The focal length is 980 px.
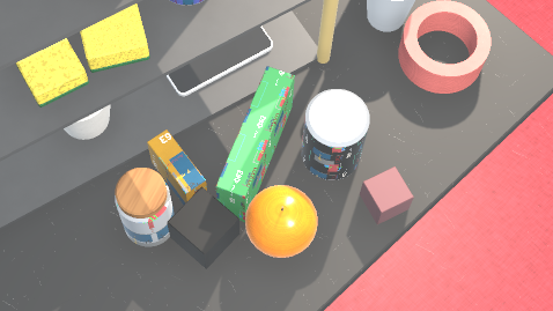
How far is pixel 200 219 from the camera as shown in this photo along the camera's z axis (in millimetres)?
1120

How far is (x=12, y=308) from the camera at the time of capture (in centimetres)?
113.4

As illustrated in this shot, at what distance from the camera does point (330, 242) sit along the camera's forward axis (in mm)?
1175

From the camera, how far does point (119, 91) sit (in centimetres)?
105.5

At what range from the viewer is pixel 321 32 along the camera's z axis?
120.4cm

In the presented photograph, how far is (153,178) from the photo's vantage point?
1.08 meters

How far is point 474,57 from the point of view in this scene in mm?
1223

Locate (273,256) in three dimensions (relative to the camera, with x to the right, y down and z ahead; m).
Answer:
(-0.003, 0.115, 1.129)

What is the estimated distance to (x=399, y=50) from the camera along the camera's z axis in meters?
1.26

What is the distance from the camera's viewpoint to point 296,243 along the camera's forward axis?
111.2cm

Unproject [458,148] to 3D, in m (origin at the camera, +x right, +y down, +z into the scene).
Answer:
(0.227, -0.009, 1.226)
